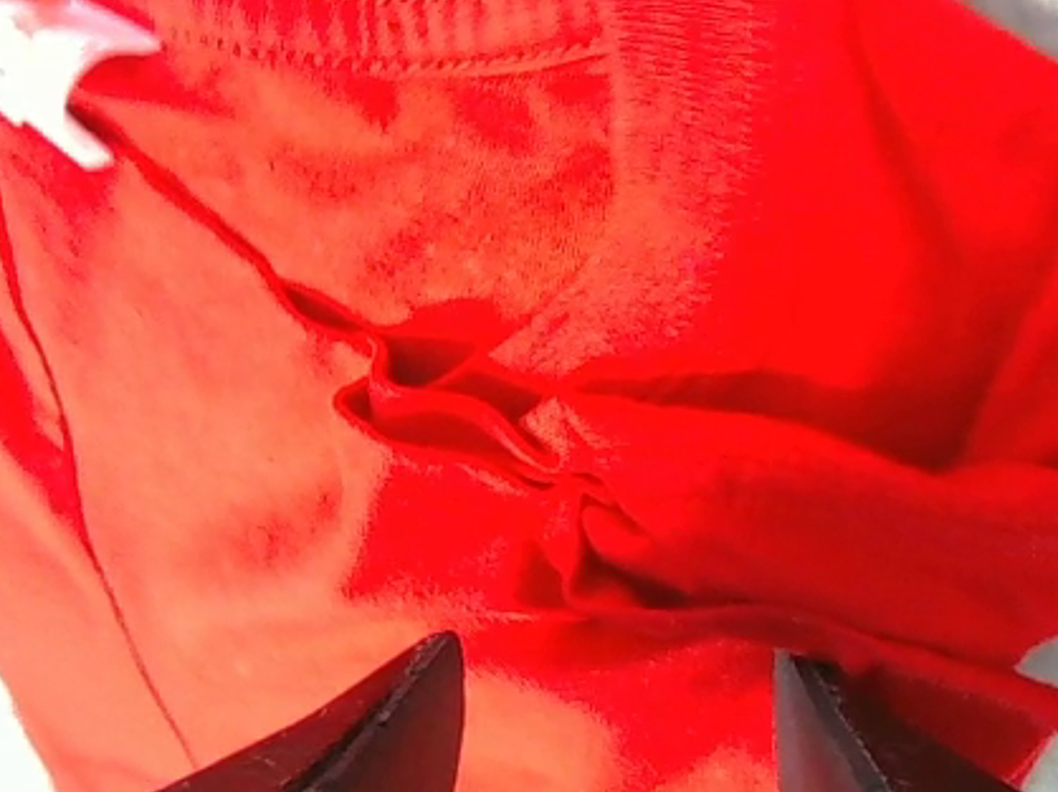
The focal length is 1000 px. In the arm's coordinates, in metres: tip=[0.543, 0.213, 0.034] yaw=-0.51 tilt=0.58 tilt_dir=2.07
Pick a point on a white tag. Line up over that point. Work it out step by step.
White tag: at (18, 49)
Spot straight below the gripper: (622, 647)
Gap right in the picture ~ -0.096 m
Gap up in the picture ~ 0.078 m
Picture right, in the arm's axes = (cos(yaw), sin(yaw)) = (cos(-0.51), sin(-0.51)) = (0.873, -0.488)
Picture up, in the arm's axes = (-sin(yaw), cos(yaw)) = (0.488, 0.873)
Move = gap right * picture right + gap up * picture up = -0.096 * (0.873, -0.488) + 0.078 * (0.488, 0.873) = (-0.046, 0.115) m
New position = tip + move = (0.543, 0.213) + (-0.046, 0.115) = (0.497, 0.328) m
Length of the move = sqrt((-0.046)**2 + 0.115**2) = 0.124 m
Lined up before the move (within 0.02 m)? 0.124 >= 0.02, so no
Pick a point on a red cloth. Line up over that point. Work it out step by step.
Red cloth: at (656, 307)
Spot straight below the gripper: (622, 647)
Gap right in the picture ~ 0.005 m
Gap up in the picture ~ 0.053 m
Picture right, in the arm's axes = (cos(yaw), sin(yaw)) = (cos(-0.51), sin(-0.51)) = (0.873, -0.488)
Picture up, in the arm's axes = (-sin(yaw), cos(yaw)) = (0.488, 0.873)
Move = gap right * picture right + gap up * picture up = 0.005 * (0.873, -0.488) + 0.053 * (0.488, 0.873) = (0.030, 0.044) m
New position = tip + move = (0.543, 0.213) + (0.030, 0.044) = (0.573, 0.257) m
Length of the move = sqrt(0.030**2 + 0.044**2) = 0.053 m
Lined up before the move (within 0.02 m)? 0.053 >= 0.02, so no
